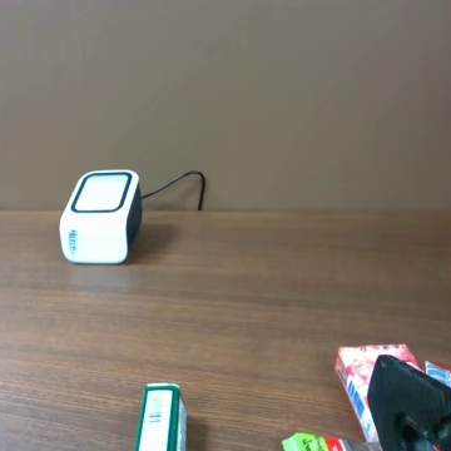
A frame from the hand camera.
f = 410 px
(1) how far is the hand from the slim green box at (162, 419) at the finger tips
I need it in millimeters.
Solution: 193
